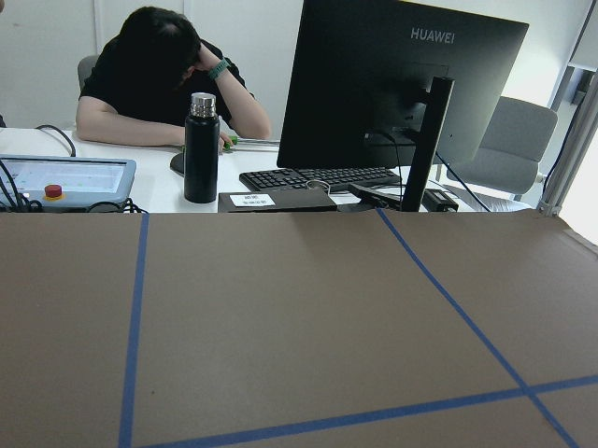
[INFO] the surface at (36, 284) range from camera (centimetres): 49.7
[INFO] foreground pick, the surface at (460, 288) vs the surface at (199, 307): surface at (199, 307)
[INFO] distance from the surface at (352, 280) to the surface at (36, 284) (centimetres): 38.8
